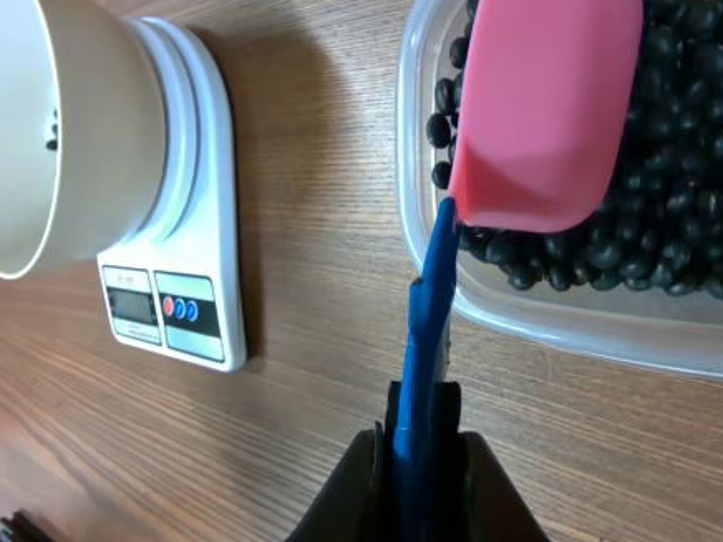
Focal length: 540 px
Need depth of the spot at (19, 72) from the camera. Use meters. 0.366 m or so.
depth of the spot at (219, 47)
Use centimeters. That's 33.9 cm.
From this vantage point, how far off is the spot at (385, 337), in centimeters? Roughly 27.6 cm.
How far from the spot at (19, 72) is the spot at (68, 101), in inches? I get 6.0 in.
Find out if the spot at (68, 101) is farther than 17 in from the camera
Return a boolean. false
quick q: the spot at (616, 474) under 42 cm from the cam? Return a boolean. true
